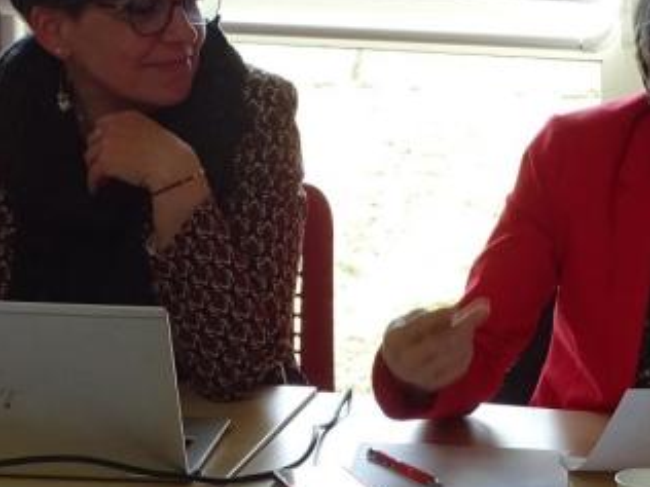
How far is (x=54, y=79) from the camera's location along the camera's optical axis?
2237 mm

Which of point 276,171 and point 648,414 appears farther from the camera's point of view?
point 276,171

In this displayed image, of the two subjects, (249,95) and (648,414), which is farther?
(249,95)

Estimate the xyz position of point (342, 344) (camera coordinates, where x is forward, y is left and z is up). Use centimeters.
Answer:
(388, -4, -21)

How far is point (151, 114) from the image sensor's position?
87.2 inches

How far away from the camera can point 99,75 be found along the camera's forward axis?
221 centimetres

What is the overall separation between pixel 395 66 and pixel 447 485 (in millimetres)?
2043

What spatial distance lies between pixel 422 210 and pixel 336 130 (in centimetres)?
24

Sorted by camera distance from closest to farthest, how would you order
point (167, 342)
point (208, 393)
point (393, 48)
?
1. point (167, 342)
2. point (208, 393)
3. point (393, 48)

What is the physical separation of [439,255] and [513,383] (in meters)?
1.59

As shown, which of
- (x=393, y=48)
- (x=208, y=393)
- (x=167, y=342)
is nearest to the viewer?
(x=167, y=342)

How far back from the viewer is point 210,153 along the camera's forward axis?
2181 millimetres

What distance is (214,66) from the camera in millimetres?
2230

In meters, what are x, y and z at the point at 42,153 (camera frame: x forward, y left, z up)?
(2.19, 0.33, 0.11)

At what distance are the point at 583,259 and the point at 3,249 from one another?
0.69 metres

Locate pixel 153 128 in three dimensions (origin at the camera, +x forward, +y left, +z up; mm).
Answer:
(2154, 197, 135)

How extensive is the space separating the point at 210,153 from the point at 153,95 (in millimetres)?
96

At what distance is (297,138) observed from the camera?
7.34 ft

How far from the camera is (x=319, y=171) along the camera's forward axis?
3.79 m

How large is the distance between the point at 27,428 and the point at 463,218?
82.0 inches

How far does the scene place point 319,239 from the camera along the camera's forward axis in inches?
89.3

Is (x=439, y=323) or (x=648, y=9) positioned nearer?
(x=439, y=323)

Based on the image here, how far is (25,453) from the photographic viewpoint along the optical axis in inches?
69.4
